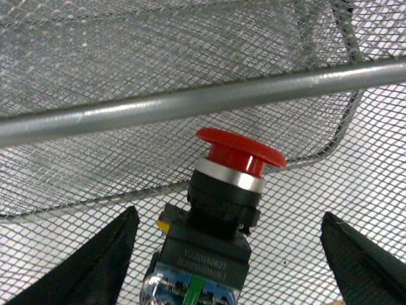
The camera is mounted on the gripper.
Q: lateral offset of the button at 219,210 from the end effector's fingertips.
Left by 3 mm.
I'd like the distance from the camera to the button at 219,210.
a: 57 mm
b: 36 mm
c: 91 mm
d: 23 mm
c
